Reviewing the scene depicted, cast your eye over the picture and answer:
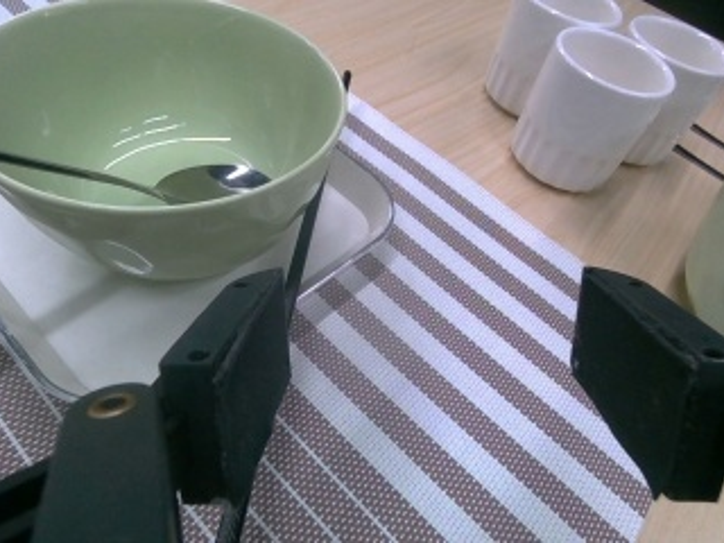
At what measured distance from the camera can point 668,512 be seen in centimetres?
17.4

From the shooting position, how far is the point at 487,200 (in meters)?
0.26

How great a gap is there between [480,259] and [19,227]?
0.653 ft

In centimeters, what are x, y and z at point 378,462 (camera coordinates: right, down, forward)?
(0.6, 6.6, 17.0)

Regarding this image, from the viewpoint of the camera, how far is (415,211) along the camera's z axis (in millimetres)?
248

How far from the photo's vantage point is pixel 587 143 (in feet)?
0.81

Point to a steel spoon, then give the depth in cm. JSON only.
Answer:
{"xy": [186, 179], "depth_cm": 19.8}

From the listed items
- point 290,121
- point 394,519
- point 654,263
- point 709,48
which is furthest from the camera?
point 709,48

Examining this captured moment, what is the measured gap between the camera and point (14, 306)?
0.18 metres

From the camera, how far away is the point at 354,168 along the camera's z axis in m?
0.23

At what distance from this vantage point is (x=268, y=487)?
160mm

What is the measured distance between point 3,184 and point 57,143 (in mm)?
66

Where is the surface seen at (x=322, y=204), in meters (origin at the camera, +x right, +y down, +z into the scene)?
(-0.019, -0.032, 0.238)

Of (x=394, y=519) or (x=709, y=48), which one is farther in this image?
(x=709, y=48)

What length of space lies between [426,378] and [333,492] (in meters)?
0.06

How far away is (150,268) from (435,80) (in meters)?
0.24

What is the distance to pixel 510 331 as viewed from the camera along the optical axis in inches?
8.35

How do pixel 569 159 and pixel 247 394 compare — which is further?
pixel 569 159
